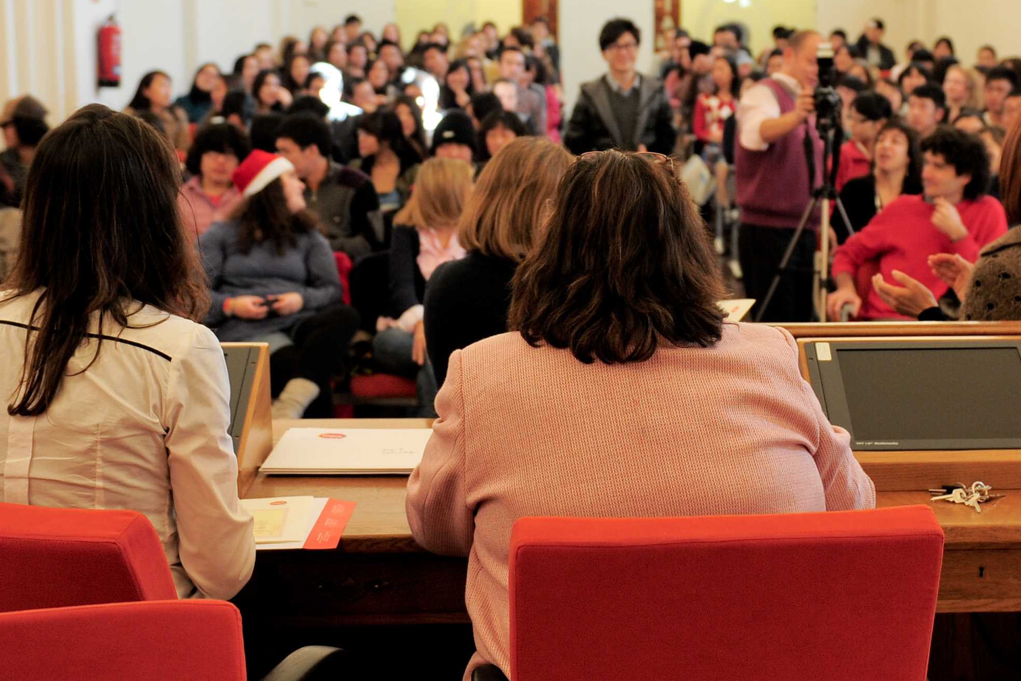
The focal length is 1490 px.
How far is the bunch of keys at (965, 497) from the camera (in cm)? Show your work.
Edge pixels: (932, 500), (998, 491)
Actual size ≈ 13.5 cm
Apparent size = √((998 - 932)² + (500 - 491)²) = 67 px
Distance from the camera = focal length × actual size / apparent size = 1490 × 13.5 / 67 = 300.2 cm
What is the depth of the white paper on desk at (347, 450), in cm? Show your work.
Edge pixels: (273, 447), (424, 447)
Actual size ≈ 33.9 cm
Apparent size = 424 - 273 = 151 px
Distance from the camera = focal length × actual size / apparent size = 1490 × 33.9 / 151 = 334.5 cm
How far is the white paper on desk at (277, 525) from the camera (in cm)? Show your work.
Edge pixels: (239, 503), (326, 498)
Actual size ≈ 17.1 cm
Apparent size = √((326 - 239)² + (503 - 498)²) = 87 px
Distance from the camera = focal length × actual size / apparent size = 1490 × 17.1 / 87 = 292.9 cm
